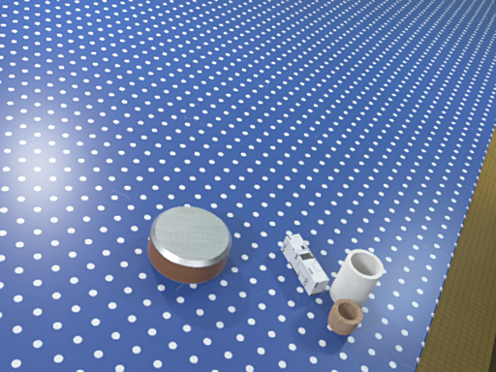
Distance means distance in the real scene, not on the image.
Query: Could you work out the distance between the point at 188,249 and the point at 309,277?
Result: 13 centimeters.
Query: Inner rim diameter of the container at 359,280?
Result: 3 centimeters.
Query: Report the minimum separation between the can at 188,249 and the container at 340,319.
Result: 12 centimeters.
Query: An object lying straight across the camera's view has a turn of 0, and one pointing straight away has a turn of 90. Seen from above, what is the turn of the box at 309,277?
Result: 65°.
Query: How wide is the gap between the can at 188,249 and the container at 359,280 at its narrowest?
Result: 12 centimeters.
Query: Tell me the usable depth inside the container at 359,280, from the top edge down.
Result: 5 centimeters.
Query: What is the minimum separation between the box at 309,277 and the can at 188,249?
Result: 7 centimeters.
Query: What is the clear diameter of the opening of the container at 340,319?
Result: 2 centimeters.
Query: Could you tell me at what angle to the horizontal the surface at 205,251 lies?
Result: 0°.
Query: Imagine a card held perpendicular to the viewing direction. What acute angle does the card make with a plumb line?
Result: 39°.
